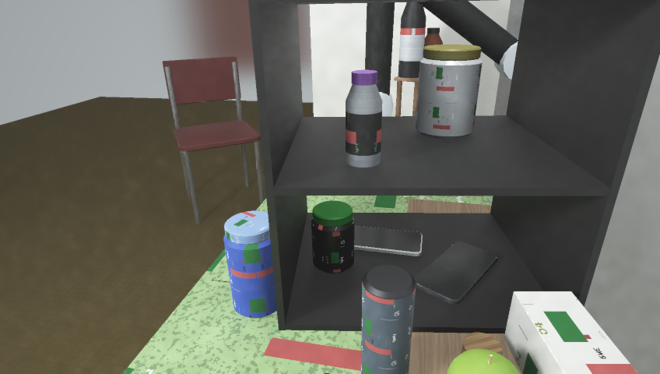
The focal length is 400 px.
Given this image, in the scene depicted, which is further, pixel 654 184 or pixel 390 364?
pixel 654 184

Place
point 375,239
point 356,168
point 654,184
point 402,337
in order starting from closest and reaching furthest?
1. point 402,337
2. point 356,168
3. point 375,239
4. point 654,184

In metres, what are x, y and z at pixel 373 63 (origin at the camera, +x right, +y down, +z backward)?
(0.090, -0.258, -0.843)

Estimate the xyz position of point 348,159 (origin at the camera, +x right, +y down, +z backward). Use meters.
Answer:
(0.023, -0.034, -0.501)

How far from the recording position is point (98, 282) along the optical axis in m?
1.819

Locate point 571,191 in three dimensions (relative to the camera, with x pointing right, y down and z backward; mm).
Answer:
(257, 5, -429)

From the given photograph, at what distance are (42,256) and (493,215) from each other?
2.169 meters

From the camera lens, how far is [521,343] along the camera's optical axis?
0.454m

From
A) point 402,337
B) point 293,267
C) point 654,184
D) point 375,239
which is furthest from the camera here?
point 654,184

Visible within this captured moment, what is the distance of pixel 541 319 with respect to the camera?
1.417 ft

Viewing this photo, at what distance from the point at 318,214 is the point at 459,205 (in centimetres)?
38.1

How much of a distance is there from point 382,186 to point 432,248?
0.283 meters

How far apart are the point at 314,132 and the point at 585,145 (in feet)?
1.196

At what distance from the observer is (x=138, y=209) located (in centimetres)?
248.1

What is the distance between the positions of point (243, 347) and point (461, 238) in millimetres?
407

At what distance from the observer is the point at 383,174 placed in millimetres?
473

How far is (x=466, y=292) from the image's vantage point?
1.843 ft

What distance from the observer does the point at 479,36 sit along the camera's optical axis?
77.6cm

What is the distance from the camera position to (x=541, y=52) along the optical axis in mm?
579

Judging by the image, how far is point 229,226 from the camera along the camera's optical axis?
0.510m

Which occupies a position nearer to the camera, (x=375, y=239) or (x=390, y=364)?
(x=390, y=364)

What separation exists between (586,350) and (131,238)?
2.204 meters
